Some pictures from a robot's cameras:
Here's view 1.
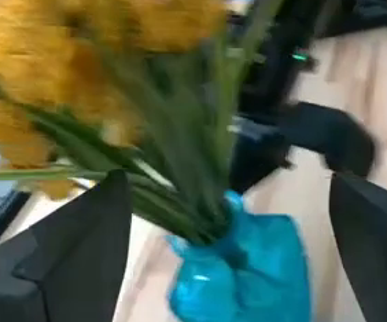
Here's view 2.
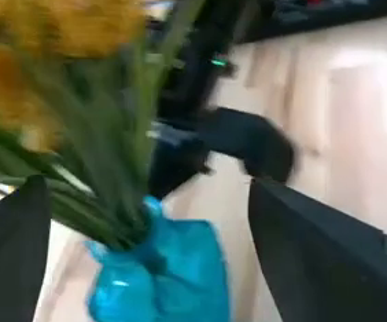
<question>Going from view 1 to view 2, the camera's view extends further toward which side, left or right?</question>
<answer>right</answer>
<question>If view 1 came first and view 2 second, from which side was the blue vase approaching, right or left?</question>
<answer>right</answer>
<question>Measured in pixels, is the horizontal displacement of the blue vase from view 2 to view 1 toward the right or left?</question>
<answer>right</answer>
